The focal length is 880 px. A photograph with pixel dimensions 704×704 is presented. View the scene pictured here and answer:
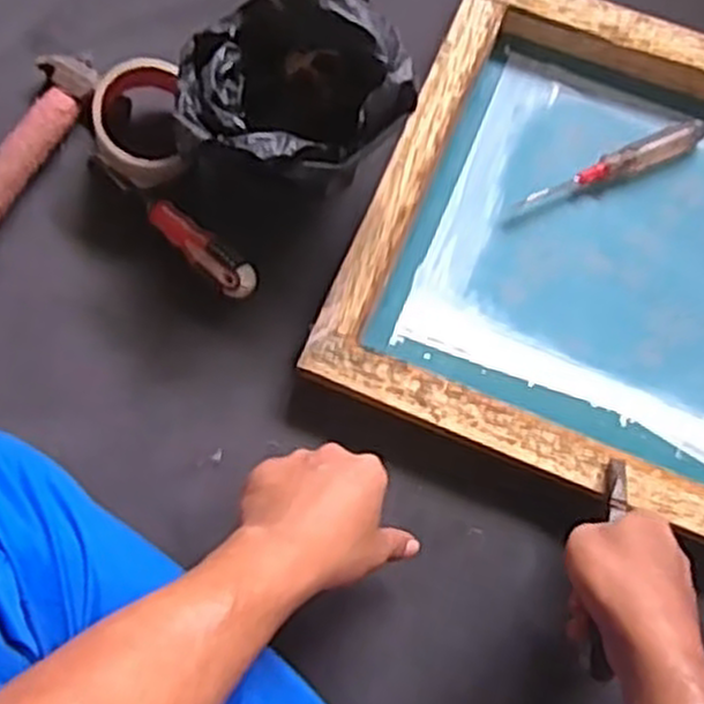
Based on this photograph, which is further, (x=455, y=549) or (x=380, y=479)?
(x=455, y=549)

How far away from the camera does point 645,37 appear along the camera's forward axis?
0.706 meters

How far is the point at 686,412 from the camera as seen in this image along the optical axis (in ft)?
2.186

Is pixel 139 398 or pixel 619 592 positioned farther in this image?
pixel 139 398

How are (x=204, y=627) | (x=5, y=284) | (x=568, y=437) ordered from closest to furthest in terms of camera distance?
(x=204, y=627) → (x=568, y=437) → (x=5, y=284)

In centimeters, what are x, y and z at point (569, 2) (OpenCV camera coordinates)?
(17.6, -28.3, 71.4)

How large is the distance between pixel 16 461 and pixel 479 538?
0.334 meters

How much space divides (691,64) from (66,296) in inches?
20.99

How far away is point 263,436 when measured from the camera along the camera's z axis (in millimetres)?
685

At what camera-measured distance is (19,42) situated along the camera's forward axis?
2.440 feet

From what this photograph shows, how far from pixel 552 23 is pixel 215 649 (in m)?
0.548

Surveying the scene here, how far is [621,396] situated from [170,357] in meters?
0.352

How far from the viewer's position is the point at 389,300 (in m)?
0.699

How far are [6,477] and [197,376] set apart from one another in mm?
230

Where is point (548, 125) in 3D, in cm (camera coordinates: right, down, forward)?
(16.3, -18.7, 72.8)

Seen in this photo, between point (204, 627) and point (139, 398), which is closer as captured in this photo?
point (204, 627)

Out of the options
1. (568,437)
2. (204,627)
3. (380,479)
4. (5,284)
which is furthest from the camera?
(5,284)

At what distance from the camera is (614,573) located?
1.661ft

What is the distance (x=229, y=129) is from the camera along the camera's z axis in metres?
0.604

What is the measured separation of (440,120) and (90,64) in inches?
11.58

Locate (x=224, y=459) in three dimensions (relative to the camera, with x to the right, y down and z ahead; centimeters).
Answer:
(-9.9, 8.4, 68.1)

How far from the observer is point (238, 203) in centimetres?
69.8

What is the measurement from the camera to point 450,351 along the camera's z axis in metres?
0.691
